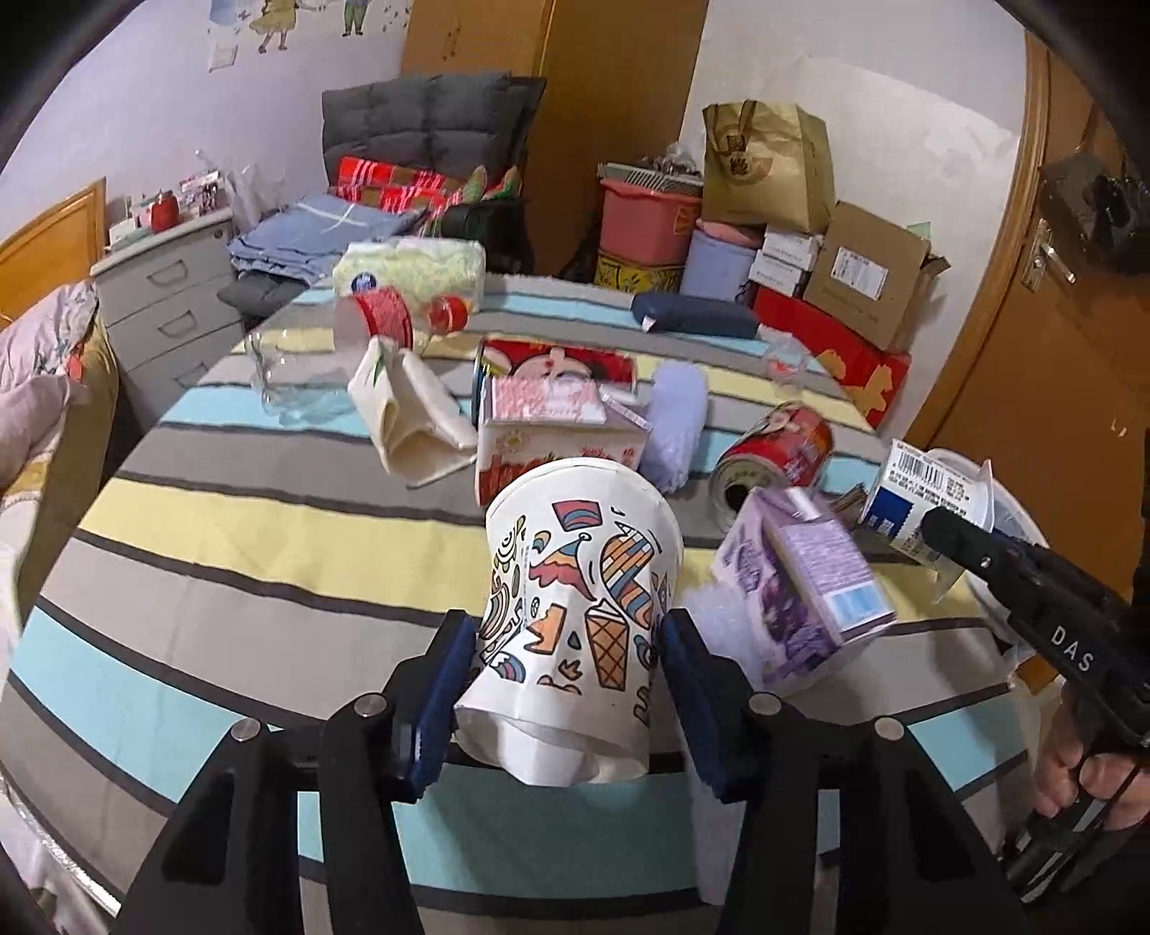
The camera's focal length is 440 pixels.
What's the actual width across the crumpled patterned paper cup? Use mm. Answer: around 43 mm
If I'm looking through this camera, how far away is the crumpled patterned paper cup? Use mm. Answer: around 94 mm
